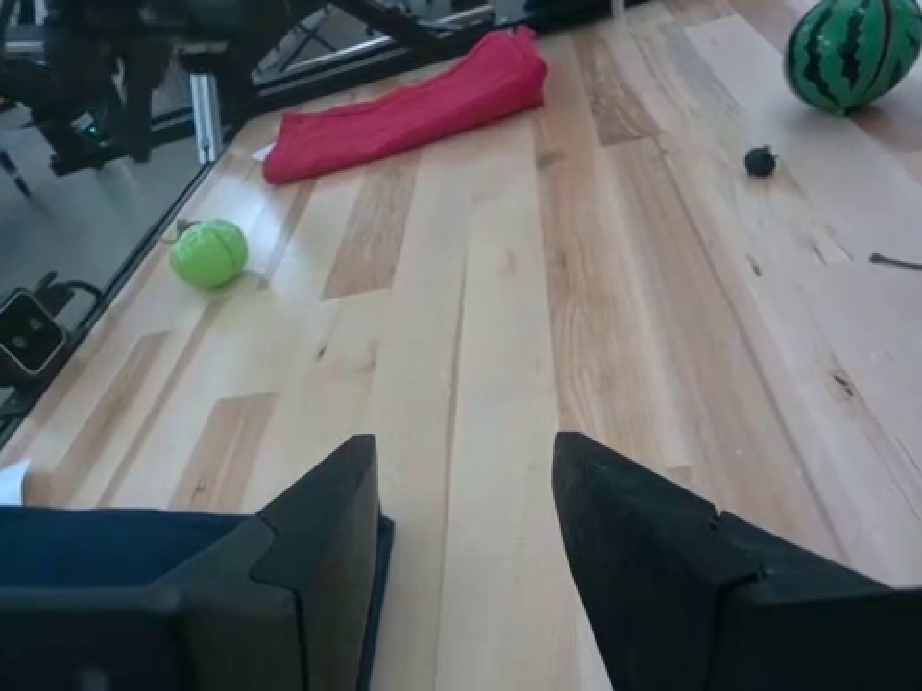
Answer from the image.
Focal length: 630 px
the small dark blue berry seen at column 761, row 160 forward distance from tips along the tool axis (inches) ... 9.8
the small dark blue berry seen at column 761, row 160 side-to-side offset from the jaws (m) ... 0.176 to the right
